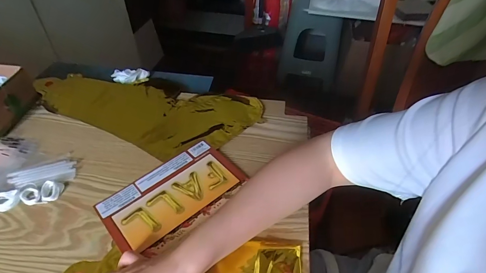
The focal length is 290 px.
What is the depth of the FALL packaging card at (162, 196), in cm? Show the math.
Opposite edges: (109, 233), (230, 160)
Physical size ≈ 20.2 cm
Apparent size = sqrt((230 - 109)^2 + (233 - 160)^2) = 141 px
Depth = focal length * physical size / apparent size = 290 * 20.2 / 141 = 41.5 cm
